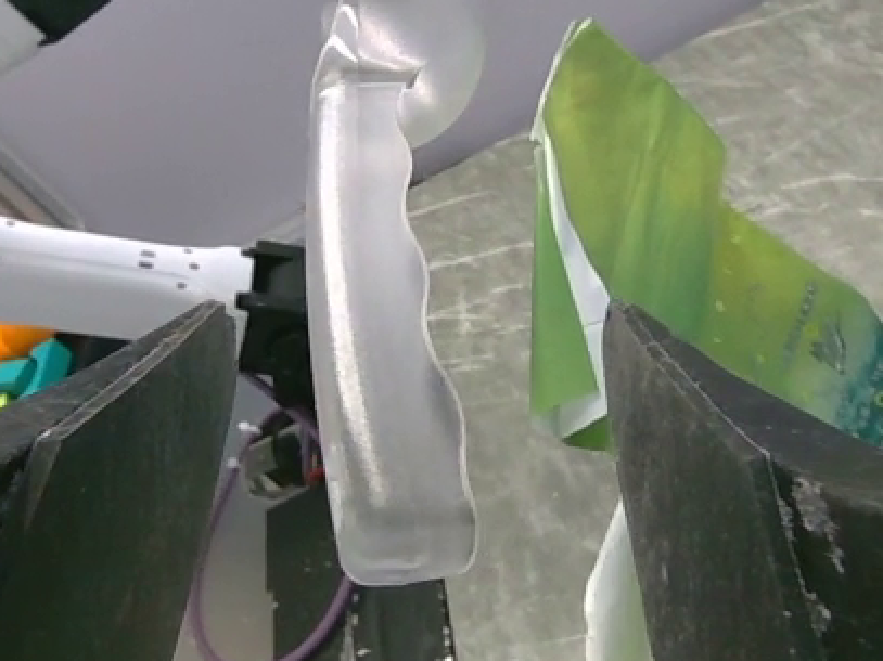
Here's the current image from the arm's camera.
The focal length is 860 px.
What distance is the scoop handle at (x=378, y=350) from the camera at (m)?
roughly 0.148 m
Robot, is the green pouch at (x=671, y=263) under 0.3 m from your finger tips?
yes
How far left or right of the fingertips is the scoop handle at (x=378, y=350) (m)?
0.007 m left
